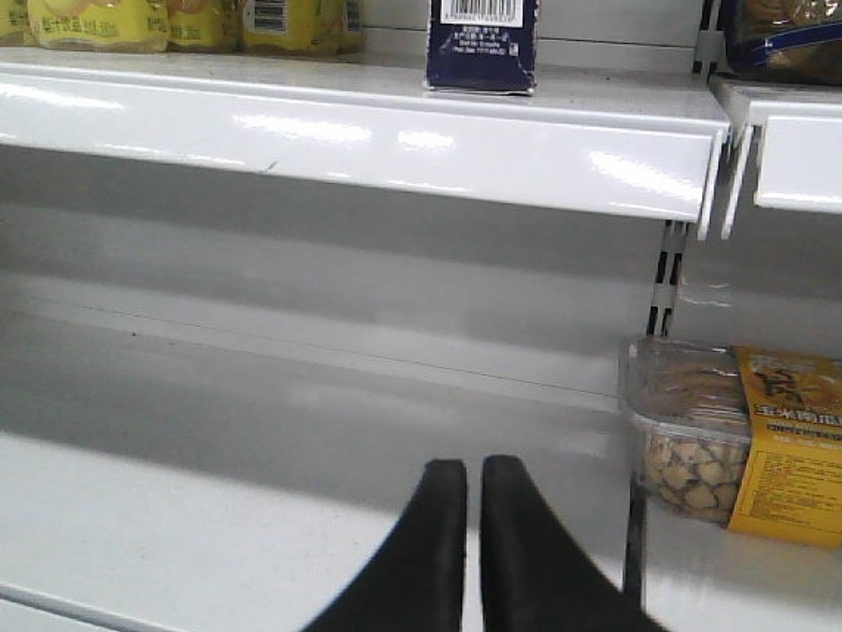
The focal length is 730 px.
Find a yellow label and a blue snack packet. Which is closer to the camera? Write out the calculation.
Yellow label: at (813, 455), depth ≈ 46.2 cm
Blue snack packet: at (482, 40), depth ≈ 28.6 cm
Comparison: 28.6 < 46.2
Closer: blue snack packet
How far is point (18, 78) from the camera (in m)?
0.30
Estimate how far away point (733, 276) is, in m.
0.59
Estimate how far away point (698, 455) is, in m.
0.50
